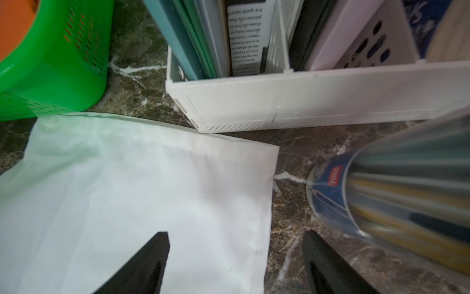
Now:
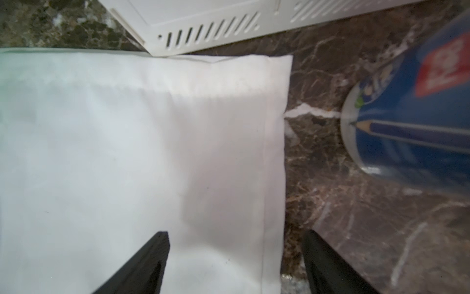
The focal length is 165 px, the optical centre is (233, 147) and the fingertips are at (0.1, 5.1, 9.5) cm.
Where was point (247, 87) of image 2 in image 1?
[252, 159]
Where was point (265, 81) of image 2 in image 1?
[263, 157]
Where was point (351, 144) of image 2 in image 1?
[311, 201]
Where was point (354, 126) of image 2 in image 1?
[311, 191]
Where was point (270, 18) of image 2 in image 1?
[268, 124]
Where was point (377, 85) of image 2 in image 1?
[327, 168]
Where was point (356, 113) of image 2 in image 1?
[313, 184]
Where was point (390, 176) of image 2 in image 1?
[334, 224]
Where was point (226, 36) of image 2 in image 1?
[243, 128]
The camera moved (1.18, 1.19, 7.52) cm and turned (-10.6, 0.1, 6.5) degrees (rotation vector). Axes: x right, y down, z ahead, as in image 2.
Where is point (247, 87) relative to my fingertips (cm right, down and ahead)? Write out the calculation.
Match in image 1: (252, 159)
Lens distortion: small, but non-square pixels can throw off triangulation
Depth ≈ 10.8 cm
Right of the camera ≈ 0.9 cm
Down from the camera ≈ -3.6 cm
From the fingertips = (right, down, depth) - fingertips = (0.9, -3.6, 10.8) - (0.1, 5.1, 9.5) = (0.8, -8.7, 1.3) cm
Would closing now pinch that exact spot? no
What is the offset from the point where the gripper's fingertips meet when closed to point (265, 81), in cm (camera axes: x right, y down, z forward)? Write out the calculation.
Match in image 1: (263, 157)
Lens distortion: small, but non-square pixels can throw off triangulation
Depth ≈ 10.4 cm
Right of the camera ≈ 2.1 cm
Down from the camera ≈ -3.9 cm
From the fingertips = (right, down, depth) - fingertips = (2.1, -3.9, 10.4) - (0.1, 5.1, 9.5) = (2.0, -9.0, 0.9) cm
Would closing now pinch that exact spot? no
